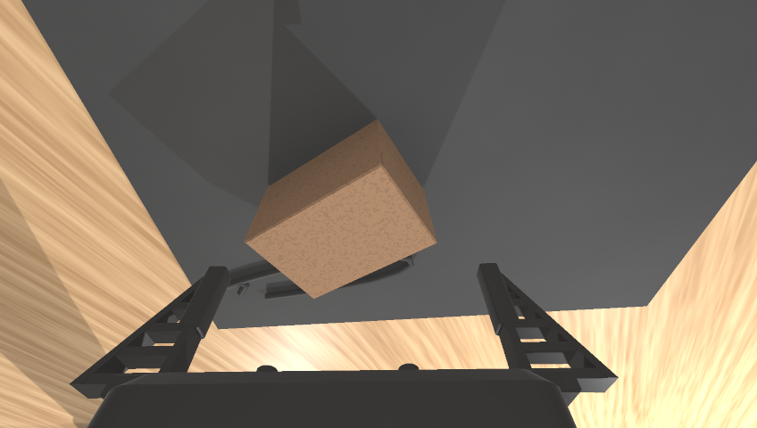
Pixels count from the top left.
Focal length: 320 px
* **required lateral move for the point at (167,149):** left
* **the point at (239,129) side relative to gripper (left/right):** left
* **the point at (119,267) L-R distance from jaws:** left by 7 in
* **depth of the box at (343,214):** 5 in
